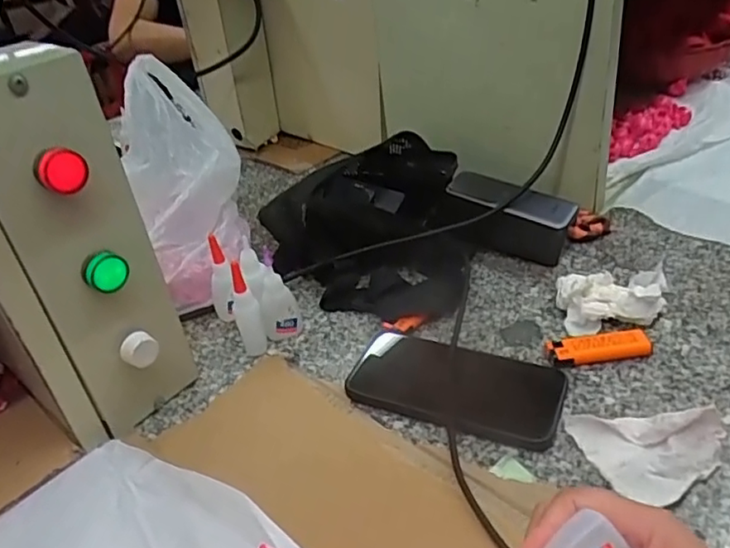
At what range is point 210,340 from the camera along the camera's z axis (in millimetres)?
580

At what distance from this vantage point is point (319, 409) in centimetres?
48.4

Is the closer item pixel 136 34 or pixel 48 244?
pixel 48 244

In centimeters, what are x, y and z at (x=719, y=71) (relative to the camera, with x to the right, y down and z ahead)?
(56.2, -32.1, 95.9)

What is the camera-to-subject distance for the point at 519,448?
43.1 centimetres

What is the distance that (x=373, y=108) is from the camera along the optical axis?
84.9 centimetres

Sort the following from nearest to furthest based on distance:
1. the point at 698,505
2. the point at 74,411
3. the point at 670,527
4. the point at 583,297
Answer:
the point at 670,527, the point at 698,505, the point at 74,411, the point at 583,297

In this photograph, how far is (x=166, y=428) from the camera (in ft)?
1.601

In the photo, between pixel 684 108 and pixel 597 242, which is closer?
pixel 597 242

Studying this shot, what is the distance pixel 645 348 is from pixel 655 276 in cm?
8.0

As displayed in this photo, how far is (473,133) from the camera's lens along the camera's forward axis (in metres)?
0.746

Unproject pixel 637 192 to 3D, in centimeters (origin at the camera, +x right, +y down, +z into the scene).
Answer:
(31.0, -9.3, 68.8)

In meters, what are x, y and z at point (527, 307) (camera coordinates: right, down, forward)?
(0.152, 0.031, 0.564)

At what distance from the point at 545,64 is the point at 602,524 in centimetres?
52.9

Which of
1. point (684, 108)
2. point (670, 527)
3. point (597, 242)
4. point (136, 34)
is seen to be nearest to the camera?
point (670, 527)

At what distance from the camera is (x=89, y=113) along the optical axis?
391mm

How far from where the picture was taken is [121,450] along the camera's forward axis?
17.69 inches

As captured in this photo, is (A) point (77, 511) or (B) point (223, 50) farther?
(B) point (223, 50)

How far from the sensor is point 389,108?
0.822 m

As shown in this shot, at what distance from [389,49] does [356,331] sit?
0.406 metres

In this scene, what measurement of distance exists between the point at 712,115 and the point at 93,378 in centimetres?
81.8

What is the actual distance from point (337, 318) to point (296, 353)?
5.7cm

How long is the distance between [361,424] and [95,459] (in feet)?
0.649
